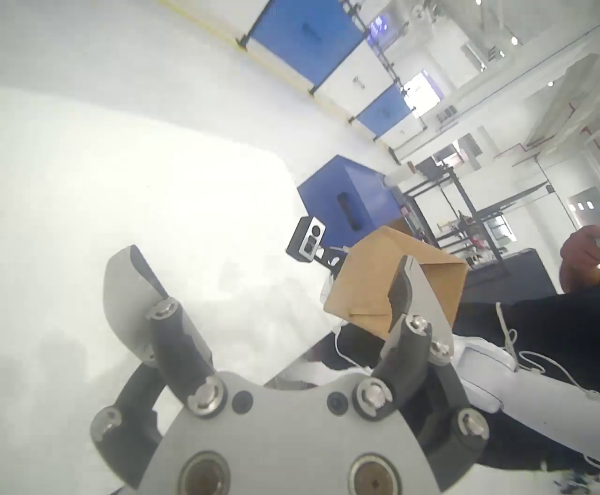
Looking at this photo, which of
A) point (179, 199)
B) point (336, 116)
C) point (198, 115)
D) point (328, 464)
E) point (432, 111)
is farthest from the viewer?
point (432, 111)

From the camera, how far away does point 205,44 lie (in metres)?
2.111

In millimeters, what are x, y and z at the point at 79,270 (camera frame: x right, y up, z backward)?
(-290, -32, -292)

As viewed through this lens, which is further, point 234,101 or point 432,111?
point 432,111

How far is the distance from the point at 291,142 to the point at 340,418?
2756 millimetres

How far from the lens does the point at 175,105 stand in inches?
60.27

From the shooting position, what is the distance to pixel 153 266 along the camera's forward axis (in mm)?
361

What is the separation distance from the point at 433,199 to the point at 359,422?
241.78 inches

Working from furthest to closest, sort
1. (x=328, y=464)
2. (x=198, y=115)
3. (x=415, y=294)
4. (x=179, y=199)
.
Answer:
(x=198, y=115), (x=179, y=199), (x=415, y=294), (x=328, y=464)

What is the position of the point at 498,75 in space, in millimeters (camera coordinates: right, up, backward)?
(4242, 3537, -4132)

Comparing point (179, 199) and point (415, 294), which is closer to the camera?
point (415, 294)

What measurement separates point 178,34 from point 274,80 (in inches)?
51.71

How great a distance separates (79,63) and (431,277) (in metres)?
1.963

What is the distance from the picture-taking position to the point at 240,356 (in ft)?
1.299

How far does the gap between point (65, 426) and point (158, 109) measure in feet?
5.712

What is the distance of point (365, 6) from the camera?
11.403ft

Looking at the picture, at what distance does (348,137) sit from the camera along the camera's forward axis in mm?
4171

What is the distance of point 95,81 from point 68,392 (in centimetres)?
169.9

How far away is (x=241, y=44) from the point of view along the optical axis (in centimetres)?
257.2

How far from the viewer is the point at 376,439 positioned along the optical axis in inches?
2.02

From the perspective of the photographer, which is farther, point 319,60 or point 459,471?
point 319,60

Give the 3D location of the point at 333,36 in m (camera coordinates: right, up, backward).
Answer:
(0.565, 2.822, -2.852)

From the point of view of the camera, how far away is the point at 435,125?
209.53 inches
